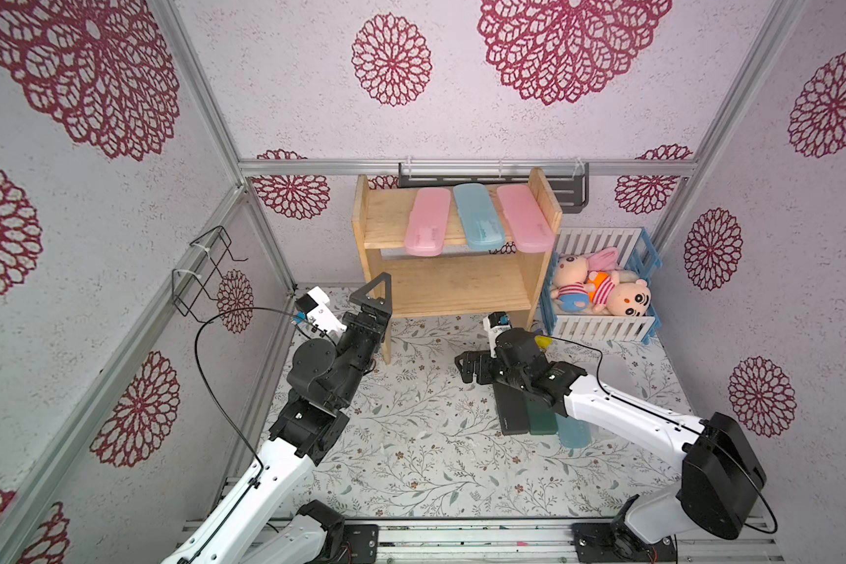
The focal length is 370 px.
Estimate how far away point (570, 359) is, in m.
1.05
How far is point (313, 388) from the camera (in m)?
0.46
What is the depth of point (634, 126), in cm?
89.6
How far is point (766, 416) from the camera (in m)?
0.78
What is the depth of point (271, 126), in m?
0.89
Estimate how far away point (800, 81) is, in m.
0.70
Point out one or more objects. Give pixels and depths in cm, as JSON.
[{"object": "white and blue toy crib", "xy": [639, 259], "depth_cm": 115.4}, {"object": "aluminium base rail", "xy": [586, 550], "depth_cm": 74.1}, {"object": "pink rabbit plush doll", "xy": [571, 292], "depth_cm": 107.0}, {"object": "cartoon boy plush doll", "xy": [608, 296], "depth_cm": 105.1}]
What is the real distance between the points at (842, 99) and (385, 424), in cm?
109.6
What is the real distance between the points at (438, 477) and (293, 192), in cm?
84.6
